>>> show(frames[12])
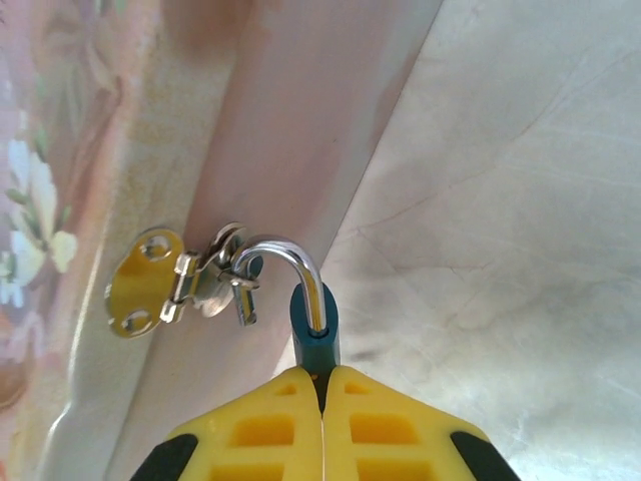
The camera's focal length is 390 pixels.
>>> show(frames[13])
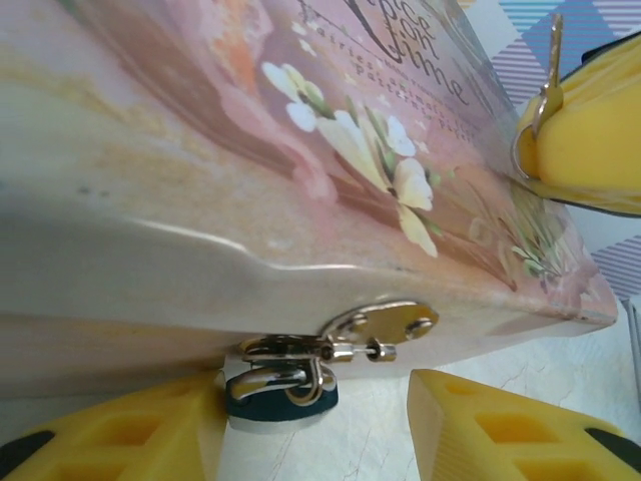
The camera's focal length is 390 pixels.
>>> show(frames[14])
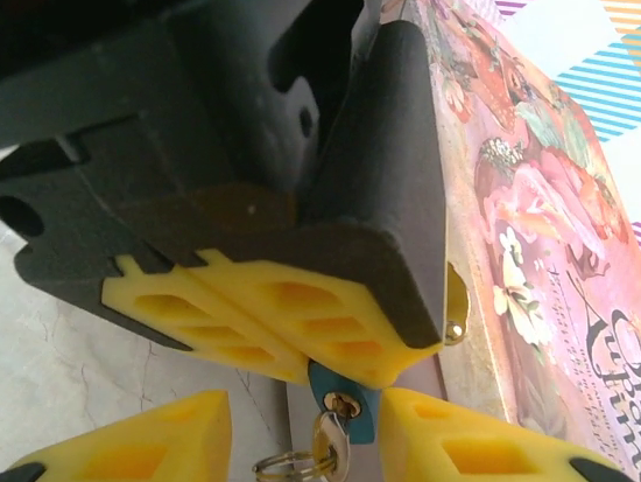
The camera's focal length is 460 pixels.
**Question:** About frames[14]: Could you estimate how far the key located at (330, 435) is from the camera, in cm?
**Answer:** Its depth is about 9.3cm.

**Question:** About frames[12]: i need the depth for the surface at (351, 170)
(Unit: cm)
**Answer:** Somewhere near 11.9cm.

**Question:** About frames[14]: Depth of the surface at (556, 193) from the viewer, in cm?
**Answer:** 19.4cm or so.

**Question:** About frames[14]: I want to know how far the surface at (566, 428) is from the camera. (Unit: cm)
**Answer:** It's 13.7cm away.

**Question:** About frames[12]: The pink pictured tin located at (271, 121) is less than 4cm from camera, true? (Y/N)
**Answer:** N

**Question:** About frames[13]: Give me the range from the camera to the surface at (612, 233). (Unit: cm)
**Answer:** Roughly 60.5cm from the viewpoint.

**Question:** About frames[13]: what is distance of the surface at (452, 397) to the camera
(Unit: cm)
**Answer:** 7.5cm or so.

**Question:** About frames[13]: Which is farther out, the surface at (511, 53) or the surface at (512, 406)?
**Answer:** The surface at (511, 53) lies farther out.

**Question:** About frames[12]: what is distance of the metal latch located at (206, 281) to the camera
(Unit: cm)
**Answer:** It's roughly 7.8cm from the lens.

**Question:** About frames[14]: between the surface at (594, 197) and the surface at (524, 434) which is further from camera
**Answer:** The surface at (594, 197) is deeper.

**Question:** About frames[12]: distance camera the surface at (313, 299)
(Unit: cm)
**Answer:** Close to 8.3cm.

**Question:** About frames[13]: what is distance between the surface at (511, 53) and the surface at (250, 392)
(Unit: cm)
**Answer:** approx 70.3cm

